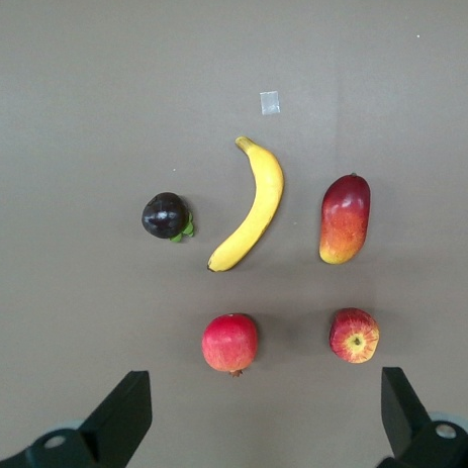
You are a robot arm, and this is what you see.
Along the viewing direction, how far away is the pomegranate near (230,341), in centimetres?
51.9 centimetres.
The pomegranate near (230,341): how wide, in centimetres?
7.3 centimetres.
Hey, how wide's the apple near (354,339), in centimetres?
6.5 centimetres.
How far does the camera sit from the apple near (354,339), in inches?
20.4 inches.
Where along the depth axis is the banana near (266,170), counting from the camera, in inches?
20.3 inches.
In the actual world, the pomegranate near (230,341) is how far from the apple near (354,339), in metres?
0.163 metres.
